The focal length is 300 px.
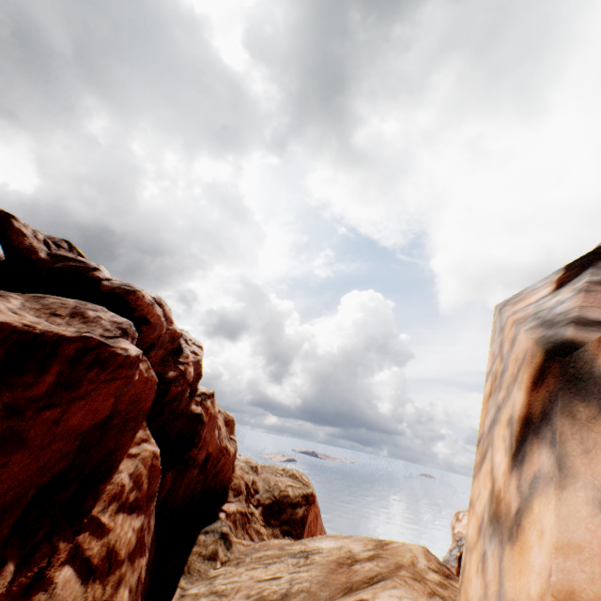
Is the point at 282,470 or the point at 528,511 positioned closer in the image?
the point at 528,511

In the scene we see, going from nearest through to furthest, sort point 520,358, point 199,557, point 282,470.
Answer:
point 520,358 → point 199,557 → point 282,470

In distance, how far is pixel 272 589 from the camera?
391 inches

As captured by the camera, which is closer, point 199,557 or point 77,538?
point 77,538

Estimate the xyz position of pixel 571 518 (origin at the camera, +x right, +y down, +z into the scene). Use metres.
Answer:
(1.62, 1.30, 1.80)

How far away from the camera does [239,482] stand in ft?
66.1

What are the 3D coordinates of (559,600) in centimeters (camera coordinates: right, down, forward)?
(139, 161, 161)

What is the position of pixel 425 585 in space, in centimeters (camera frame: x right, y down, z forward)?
(359, 817, 861)

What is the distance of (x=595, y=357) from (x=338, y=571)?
463 inches

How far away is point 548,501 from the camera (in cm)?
214

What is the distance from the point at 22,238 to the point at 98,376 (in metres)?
6.45

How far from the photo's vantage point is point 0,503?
5.95 metres

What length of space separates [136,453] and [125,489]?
1.46 meters

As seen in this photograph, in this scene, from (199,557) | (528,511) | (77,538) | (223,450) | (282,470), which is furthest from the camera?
(282,470)

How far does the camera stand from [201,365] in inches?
739

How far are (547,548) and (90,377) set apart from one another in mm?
8978

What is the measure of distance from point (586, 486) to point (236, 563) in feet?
51.1

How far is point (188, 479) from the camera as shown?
51.5 ft

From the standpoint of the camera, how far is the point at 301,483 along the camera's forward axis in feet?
86.4

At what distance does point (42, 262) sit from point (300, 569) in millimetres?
14195

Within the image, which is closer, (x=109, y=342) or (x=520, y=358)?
(x=520, y=358)

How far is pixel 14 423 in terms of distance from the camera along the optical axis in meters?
5.91

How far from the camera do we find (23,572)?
592 cm
